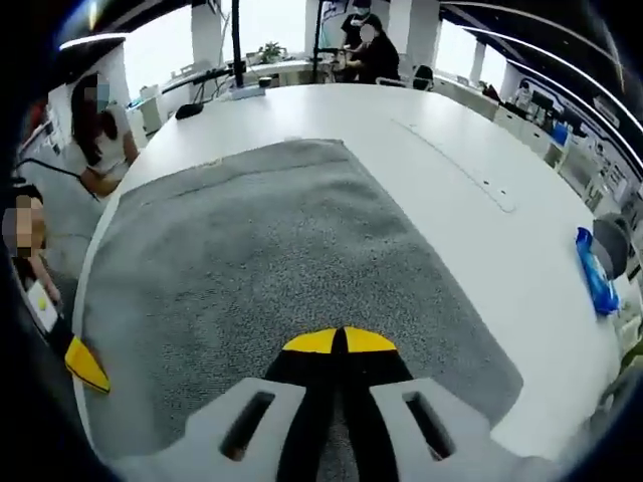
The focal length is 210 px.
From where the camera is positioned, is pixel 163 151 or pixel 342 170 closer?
pixel 342 170

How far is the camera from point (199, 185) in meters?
0.212

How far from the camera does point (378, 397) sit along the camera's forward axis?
0.050 m

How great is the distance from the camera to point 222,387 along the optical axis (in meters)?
0.088

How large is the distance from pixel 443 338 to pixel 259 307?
0.406ft

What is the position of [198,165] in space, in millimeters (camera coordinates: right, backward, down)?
(-193, -247, -98)

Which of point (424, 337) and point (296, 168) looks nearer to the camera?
point (424, 337)

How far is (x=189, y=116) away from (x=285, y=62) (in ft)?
7.710

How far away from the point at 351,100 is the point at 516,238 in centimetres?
48.6

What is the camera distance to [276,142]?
285 mm

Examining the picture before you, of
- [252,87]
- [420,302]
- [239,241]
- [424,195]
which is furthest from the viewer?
[252,87]

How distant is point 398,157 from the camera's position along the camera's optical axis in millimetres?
269

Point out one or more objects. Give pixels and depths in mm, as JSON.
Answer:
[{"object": "grey terry-cloth towel", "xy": [281, 261], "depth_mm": 151}]

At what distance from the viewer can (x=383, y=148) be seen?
28.5cm

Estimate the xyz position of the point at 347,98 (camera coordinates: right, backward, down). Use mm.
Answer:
(36, -485, -361)

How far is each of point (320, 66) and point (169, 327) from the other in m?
2.360

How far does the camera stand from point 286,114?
37.4 centimetres

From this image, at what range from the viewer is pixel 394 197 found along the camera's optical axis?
0.210m
